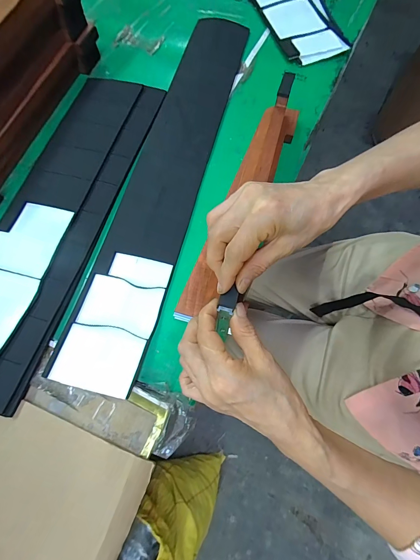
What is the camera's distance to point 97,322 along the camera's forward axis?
1.080 feet

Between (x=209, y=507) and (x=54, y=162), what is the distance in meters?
0.835

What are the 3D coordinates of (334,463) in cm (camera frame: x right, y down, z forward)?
(9.2, 13.5, 21.3)

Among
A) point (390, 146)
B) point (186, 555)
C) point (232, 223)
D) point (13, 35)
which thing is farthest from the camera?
point (186, 555)

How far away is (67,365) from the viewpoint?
12.31 inches

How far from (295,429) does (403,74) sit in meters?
1.561

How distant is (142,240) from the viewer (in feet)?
1.212

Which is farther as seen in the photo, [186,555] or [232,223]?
[186,555]

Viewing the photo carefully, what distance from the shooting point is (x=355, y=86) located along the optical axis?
1401 millimetres

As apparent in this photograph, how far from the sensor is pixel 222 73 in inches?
18.83

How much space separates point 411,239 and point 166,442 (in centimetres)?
44.7

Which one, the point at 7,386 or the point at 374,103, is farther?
the point at 374,103

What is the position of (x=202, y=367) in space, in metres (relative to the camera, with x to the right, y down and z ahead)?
(-0.006, 0.069, 0.229)

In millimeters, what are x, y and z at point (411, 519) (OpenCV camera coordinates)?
(150, 179, 215)

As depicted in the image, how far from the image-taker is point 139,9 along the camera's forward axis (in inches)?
21.74

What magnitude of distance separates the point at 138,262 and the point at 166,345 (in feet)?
0.357

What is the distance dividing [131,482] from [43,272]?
24.8 centimetres

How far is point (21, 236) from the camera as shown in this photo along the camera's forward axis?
0.368 meters

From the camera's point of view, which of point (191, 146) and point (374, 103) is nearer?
point (191, 146)

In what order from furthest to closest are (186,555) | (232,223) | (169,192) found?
(186,555) → (169,192) → (232,223)

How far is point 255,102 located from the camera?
0.463 m

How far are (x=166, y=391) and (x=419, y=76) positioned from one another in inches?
62.45

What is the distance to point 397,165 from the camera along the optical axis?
0.780 feet
